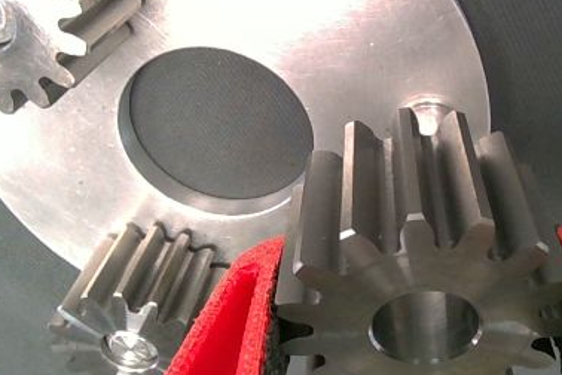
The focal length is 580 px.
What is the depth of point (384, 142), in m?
0.092
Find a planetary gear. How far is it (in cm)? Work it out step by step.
Pixel: (121, 322)
Endpoints: (90, 374), (172, 238)
Size in pixels = √((172 - 90)² + (374 - 238)²) = 159 px
Actual size ≈ 4.0 cm
Distance from the camera = focal length × actual size / size in pixels = 580 × 4.0 / 159 = 14.6 cm
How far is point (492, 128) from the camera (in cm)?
14.5
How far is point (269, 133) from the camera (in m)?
0.149
